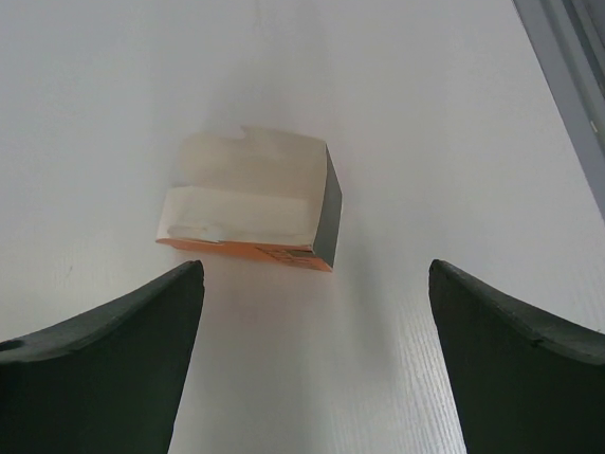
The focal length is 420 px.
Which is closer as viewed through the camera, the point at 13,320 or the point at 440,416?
the point at 440,416

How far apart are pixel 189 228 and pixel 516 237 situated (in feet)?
0.75

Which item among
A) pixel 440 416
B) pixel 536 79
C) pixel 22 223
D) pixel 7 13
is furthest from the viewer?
pixel 7 13

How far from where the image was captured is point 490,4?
35.2cm

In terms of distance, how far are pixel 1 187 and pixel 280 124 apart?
0.26 metres

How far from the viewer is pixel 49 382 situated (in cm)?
6.7

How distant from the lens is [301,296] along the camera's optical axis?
12.20 inches

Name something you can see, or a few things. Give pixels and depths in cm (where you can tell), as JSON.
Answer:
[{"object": "metal frame post", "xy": [588, 105], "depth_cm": 32.2}, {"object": "packet", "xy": [252, 203]}]

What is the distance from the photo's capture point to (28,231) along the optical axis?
1.175 feet

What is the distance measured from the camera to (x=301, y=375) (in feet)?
0.97

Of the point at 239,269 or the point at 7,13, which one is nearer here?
the point at 239,269

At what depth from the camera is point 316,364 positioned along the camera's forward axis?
0.970ft

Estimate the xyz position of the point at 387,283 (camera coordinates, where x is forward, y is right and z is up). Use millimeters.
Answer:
(303, 63, -41)

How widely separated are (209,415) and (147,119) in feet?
0.83

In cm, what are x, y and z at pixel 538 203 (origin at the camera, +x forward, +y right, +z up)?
(30.1, 17.7, 1.7)

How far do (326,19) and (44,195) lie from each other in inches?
11.55

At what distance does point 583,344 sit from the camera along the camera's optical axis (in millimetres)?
73

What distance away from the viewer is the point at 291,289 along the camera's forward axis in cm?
31.3
